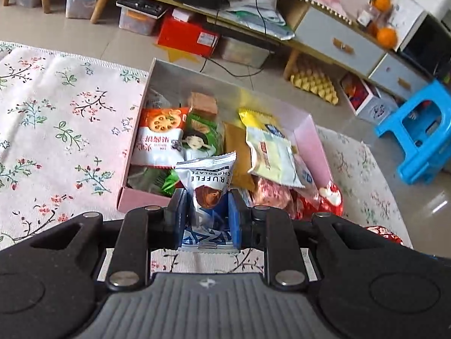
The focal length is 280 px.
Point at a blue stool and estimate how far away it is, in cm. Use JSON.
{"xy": [442, 131], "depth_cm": 95.5}
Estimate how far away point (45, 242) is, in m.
0.07
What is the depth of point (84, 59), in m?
0.36
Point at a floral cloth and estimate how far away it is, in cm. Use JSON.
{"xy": [19, 137], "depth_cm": 24.9}
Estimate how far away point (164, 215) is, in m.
0.10
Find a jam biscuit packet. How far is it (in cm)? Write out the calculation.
Pixel: (157, 147)
Endpoints: (137, 134), (182, 138)
Apparent span = √((182 - 137)² + (138 - 134)²) = 45 px
Real span ≈ 4.4 cm
Depth = focal length × real span / apparent span = 280 × 4.4 / 45 = 27.4 cm
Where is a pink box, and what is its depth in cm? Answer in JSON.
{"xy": [174, 82], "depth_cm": 37.2}
